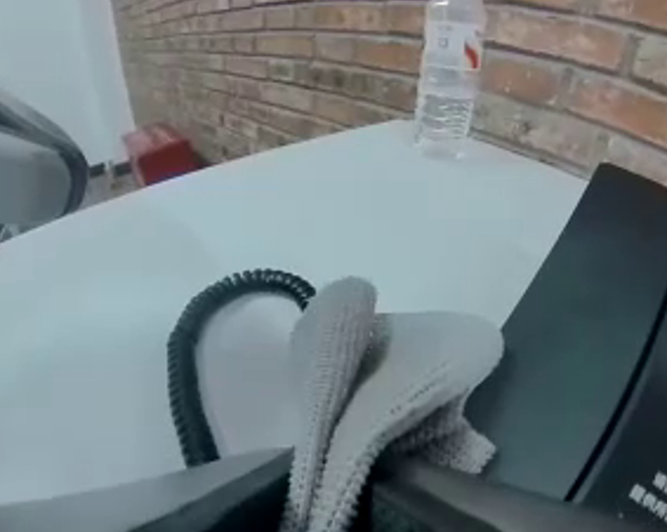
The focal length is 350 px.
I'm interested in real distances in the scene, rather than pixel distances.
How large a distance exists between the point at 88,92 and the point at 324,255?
102.58 inches

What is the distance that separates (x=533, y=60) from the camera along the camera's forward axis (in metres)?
0.380

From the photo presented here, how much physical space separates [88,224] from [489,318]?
1.120 ft

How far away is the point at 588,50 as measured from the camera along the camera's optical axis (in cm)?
32.6

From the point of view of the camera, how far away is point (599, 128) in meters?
0.355

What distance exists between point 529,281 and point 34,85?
278.8 cm

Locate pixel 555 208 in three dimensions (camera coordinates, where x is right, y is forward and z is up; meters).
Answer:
(0.227, 0.330, 0.060)

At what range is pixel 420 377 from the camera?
105mm

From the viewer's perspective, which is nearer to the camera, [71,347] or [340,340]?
[340,340]

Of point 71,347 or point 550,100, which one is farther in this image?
point 550,100

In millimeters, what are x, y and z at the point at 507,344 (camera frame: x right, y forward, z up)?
(60, 115, -27)

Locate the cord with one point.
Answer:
[182, 356]

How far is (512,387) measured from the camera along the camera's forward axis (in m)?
0.106

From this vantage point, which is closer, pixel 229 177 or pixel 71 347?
pixel 71 347

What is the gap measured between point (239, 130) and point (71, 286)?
0.925m

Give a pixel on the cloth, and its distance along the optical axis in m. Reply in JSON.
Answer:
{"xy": [354, 380], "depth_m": 0.108}

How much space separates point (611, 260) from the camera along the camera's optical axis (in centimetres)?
11.8

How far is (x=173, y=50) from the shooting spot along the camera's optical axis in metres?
1.203

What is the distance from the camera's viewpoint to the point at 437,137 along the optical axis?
40.1 centimetres
